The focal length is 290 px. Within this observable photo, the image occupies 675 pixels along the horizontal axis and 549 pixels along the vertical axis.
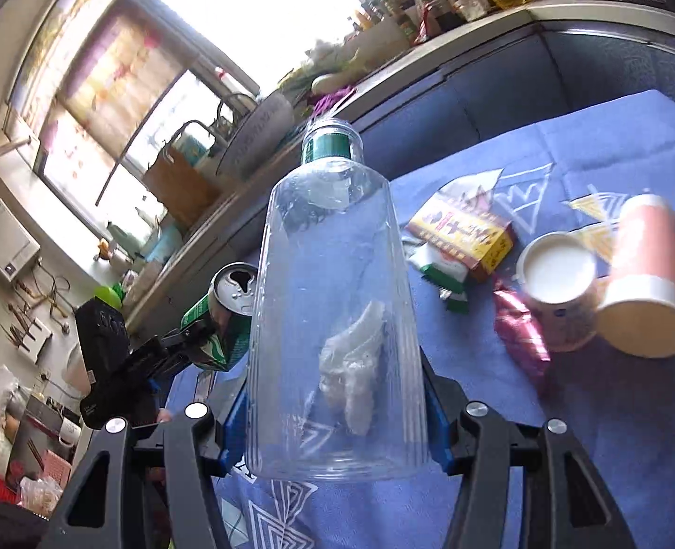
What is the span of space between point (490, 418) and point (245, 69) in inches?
56.76

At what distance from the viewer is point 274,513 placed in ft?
0.682

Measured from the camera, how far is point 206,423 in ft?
0.228

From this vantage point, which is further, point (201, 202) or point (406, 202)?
point (201, 202)

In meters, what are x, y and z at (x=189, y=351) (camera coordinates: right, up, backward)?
(-0.136, -0.070, -0.233)

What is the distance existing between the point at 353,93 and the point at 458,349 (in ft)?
2.377

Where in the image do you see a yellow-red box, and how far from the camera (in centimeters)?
(465,235), 24.6 centimeters

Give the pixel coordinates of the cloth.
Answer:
(596, 454)

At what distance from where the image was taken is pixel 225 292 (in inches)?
8.71

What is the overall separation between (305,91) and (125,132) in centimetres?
93.8

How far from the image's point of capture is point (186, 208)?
47.42 inches

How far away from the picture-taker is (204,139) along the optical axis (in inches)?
43.72

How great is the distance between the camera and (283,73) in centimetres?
102.0

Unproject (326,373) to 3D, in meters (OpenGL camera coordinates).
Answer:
(-0.003, -0.030, -0.085)

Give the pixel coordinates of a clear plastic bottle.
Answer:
(334, 315)

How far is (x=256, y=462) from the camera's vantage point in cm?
7.4

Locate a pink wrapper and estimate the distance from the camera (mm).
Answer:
(522,333), 139 mm

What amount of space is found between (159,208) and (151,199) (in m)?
0.073

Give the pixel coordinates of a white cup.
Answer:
[559,286]

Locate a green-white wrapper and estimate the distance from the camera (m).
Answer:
(442, 272), 0.215 m

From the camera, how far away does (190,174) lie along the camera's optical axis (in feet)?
3.645

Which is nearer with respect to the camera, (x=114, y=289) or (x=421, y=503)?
(x=421, y=503)
